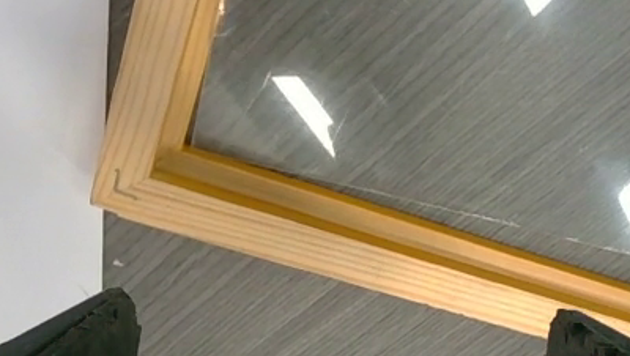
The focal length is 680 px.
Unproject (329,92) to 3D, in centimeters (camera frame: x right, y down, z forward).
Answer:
(0.5, -2.5, 20.8)

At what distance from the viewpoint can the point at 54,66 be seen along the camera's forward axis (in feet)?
0.662

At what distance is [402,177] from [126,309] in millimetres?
105

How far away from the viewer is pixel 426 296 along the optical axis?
0.218m

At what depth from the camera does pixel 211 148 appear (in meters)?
0.213

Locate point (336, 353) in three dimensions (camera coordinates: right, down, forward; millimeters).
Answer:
(8, 63, 240)

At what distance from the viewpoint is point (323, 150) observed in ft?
0.703

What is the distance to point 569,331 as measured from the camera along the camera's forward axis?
0.130m

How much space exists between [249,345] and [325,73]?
3.89 inches

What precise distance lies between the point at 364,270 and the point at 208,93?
72mm

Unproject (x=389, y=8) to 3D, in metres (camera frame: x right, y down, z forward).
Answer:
(0.022, -0.048, 0.200)

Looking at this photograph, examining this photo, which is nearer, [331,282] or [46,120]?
[46,120]

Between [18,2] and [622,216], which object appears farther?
[622,216]

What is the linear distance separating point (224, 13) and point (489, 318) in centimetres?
12.7

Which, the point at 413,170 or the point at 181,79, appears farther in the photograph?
the point at 413,170

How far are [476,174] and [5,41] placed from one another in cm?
14.5

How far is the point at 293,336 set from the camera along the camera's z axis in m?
0.237

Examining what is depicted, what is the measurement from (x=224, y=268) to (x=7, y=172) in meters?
0.072

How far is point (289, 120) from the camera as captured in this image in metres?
0.210

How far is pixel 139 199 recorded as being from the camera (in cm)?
20.3

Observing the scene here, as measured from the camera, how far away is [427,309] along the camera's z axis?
9.25 inches
